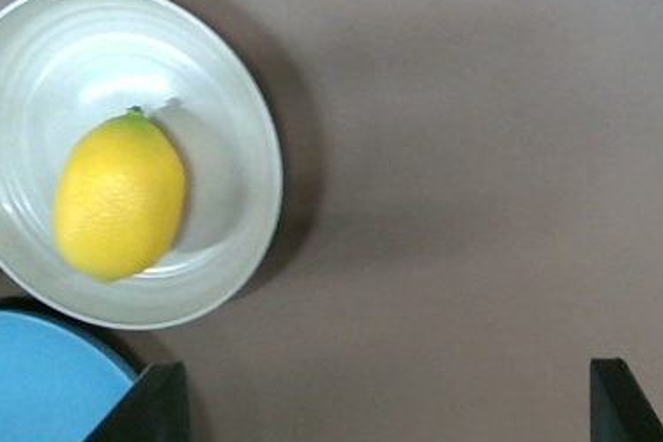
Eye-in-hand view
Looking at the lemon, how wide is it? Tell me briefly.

Just about 0.076 meters.

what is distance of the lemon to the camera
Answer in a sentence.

The lemon sits about 0.340 meters away.

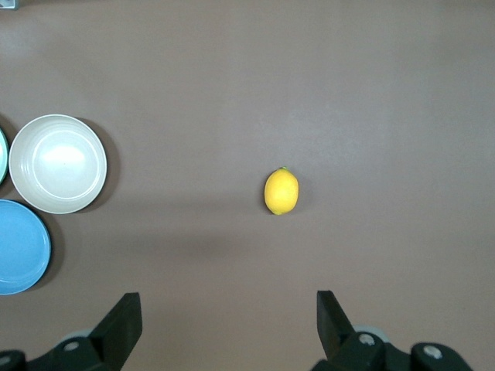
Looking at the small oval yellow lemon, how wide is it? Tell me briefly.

Just about 0.065 meters.

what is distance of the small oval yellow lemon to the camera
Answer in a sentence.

The small oval yellow lemon sits about 0.551 meters away.

